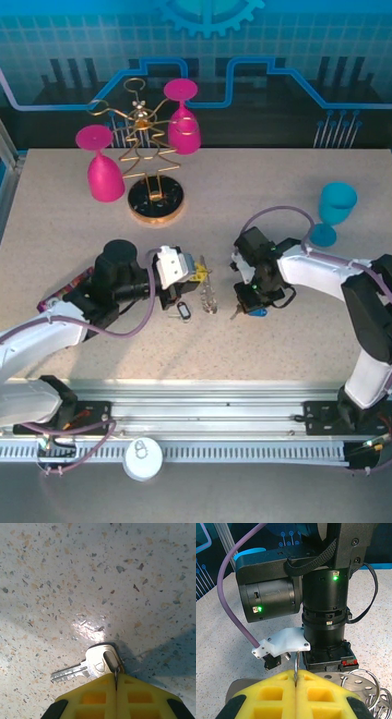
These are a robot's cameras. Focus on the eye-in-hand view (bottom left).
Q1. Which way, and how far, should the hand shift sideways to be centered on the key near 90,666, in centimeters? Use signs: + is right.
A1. -1.7

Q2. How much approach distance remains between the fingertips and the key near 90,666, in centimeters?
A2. 0.9

